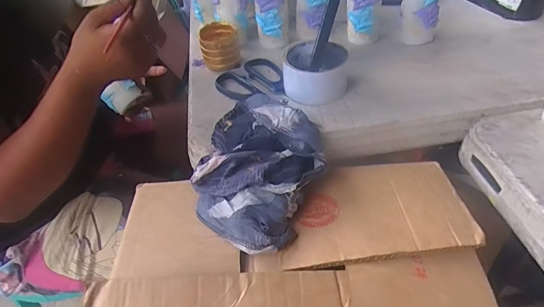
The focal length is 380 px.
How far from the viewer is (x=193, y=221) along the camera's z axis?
0.410 m

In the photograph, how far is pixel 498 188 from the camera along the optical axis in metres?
0.399

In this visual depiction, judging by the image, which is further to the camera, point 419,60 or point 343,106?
point 419,60

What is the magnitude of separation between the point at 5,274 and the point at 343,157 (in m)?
0.588

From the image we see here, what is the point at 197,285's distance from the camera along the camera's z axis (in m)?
0.348

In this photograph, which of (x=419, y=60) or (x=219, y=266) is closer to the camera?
(x=219, y=266)

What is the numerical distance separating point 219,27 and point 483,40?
0.400 meters

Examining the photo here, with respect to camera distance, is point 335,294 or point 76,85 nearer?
point 335,294

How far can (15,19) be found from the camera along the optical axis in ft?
1.585

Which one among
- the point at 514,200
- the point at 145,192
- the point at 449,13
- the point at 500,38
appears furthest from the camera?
the point at 449,13

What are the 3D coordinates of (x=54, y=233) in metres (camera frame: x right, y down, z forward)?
(-0.353, 0.129, 0.624)

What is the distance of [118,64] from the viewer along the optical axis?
0.446 metres

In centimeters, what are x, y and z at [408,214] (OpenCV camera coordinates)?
(14.0, 6.3, 39.5)

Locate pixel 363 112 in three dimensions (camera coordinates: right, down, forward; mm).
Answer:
(114, -51, 476)

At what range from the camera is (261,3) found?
561mm

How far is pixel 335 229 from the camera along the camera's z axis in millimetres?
394

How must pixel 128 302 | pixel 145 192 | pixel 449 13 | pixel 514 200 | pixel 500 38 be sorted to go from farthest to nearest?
1. pixel 449 13
2. pixel 500 38
3. pixel 145 192
4. pixel 514 200
5. pixel 128 302

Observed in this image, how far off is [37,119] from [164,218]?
203mm

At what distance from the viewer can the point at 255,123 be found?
0.435 metres

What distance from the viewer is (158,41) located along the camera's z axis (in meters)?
0.449

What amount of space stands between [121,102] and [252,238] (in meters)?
0.348

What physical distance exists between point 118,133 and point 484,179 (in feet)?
2.151
